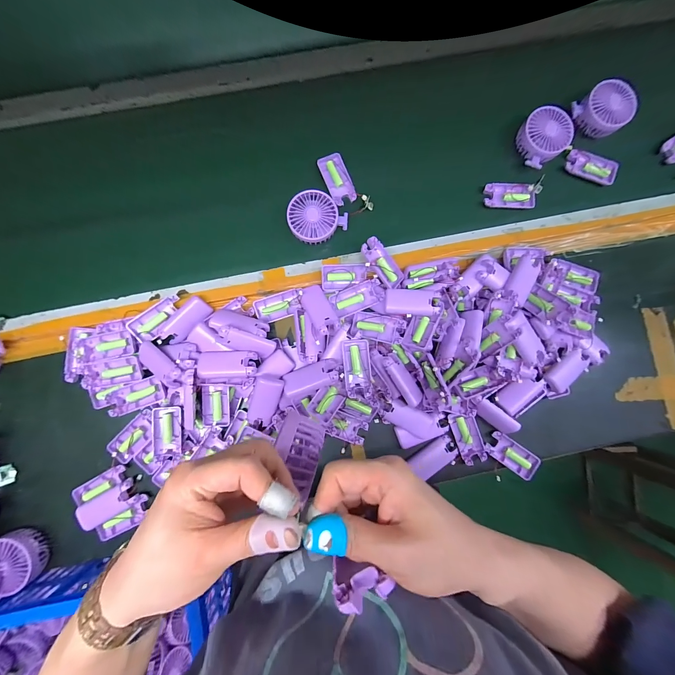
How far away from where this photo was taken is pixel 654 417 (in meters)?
0.528

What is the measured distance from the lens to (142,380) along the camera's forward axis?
499 mm

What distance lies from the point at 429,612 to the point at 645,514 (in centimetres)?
128.8

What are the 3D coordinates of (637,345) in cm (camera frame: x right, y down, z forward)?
(55.5, 1.3, 54.2)

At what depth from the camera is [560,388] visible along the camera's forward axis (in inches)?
20.49

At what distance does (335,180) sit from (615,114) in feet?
1.696

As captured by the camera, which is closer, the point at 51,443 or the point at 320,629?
the point at 320,629

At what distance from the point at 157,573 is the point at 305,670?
0.117 m

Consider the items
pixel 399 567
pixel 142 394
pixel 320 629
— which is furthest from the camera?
pixel 142 394

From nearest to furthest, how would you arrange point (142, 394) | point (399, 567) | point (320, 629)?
point (399, 567)
point (320, 629)
point (142, 394)

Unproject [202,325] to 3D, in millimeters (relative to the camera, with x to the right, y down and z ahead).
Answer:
(-226, -21, 490)

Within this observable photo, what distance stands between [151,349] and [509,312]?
610mm

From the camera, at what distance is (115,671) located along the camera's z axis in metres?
0.183

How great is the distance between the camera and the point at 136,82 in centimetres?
53.4

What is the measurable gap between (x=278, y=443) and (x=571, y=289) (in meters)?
0.609

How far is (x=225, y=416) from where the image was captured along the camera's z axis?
1.641 ft

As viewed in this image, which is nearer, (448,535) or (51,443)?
(448,535)

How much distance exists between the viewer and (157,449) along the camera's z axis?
494mm

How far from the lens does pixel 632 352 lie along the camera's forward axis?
54.2 cm

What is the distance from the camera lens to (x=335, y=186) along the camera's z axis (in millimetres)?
538

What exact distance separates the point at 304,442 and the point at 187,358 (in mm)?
321

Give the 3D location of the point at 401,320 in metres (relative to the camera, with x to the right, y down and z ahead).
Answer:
(0.108, -0.030, 0.496)

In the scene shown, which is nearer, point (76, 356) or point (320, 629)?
point (320, 629)
